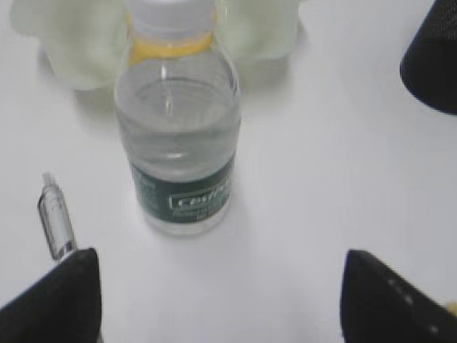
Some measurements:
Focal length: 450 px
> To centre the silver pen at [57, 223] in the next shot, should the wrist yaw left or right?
left
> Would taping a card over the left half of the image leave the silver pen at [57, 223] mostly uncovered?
no
